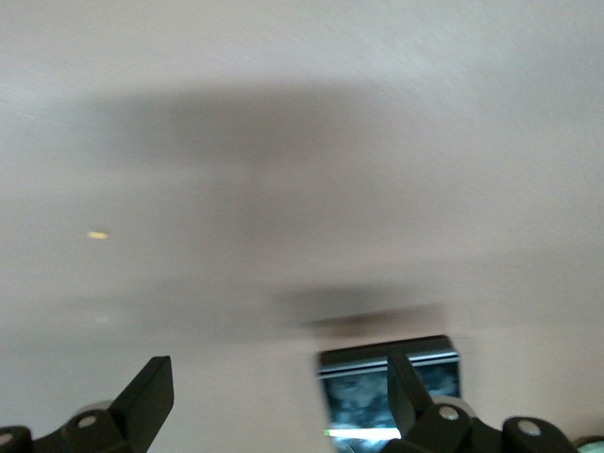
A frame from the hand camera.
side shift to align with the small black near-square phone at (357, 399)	3.9 centimeters to the right
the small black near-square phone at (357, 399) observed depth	19.2 centimeters
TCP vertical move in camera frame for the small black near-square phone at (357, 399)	Down
